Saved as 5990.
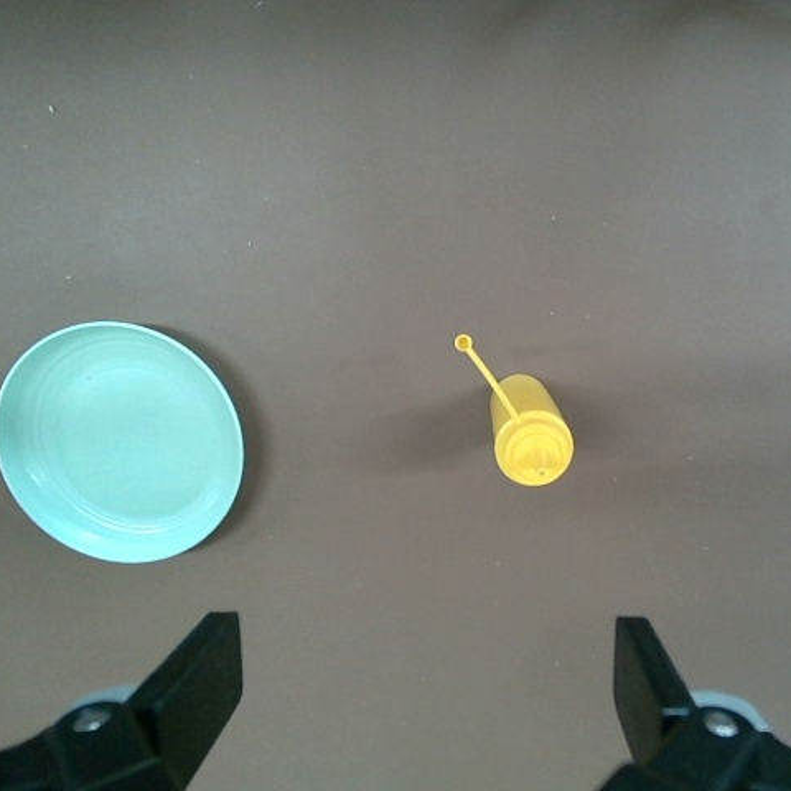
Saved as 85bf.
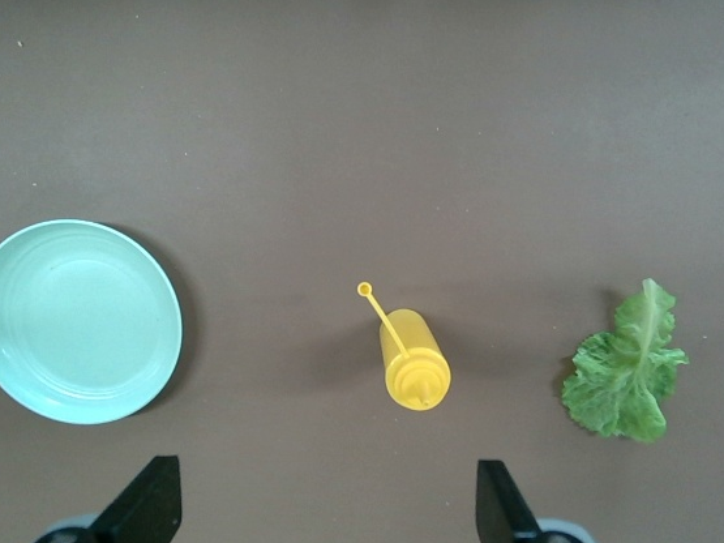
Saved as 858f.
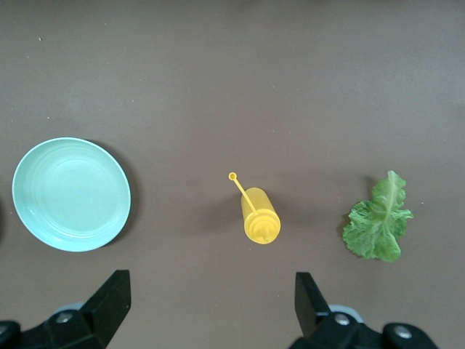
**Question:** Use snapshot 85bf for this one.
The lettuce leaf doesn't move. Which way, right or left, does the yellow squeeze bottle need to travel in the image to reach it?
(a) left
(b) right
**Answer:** b

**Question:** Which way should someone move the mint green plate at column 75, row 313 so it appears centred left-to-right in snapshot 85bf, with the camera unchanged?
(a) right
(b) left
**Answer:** a

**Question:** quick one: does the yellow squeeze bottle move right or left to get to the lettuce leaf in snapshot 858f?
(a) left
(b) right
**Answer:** b

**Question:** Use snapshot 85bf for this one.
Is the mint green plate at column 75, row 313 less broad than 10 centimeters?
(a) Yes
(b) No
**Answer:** b

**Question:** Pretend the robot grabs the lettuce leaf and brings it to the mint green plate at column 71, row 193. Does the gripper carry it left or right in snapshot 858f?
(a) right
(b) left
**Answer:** b

